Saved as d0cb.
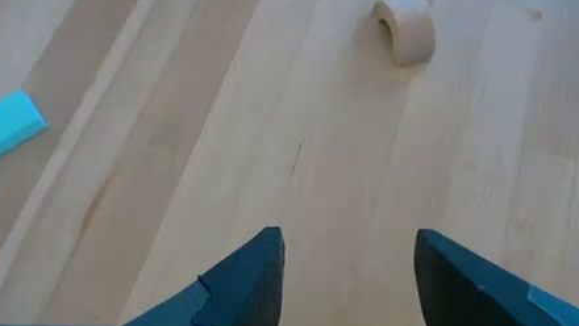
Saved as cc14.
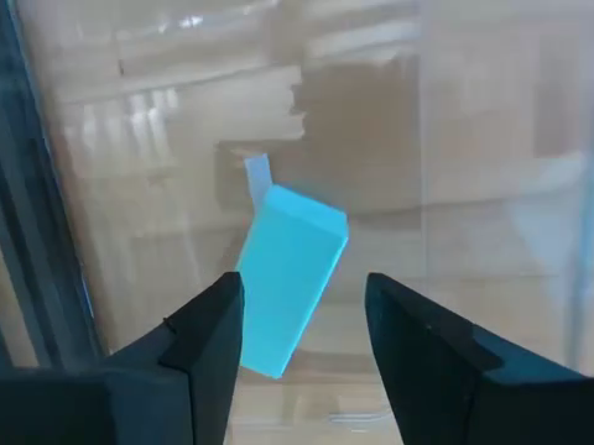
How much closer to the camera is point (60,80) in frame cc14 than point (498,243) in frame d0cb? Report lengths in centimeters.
14.1 centimeters
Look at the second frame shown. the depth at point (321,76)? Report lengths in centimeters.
15.3 centimeters
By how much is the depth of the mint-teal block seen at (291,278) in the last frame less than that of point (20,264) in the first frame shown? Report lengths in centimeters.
14.8 centimeters
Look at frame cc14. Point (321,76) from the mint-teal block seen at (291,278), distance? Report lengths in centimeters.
7.7 centimeters
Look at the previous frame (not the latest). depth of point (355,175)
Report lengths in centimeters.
31.5 centimeters
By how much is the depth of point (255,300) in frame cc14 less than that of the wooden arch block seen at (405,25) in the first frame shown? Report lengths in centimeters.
18.8 centimeters
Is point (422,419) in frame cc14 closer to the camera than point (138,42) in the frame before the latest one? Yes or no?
Yes
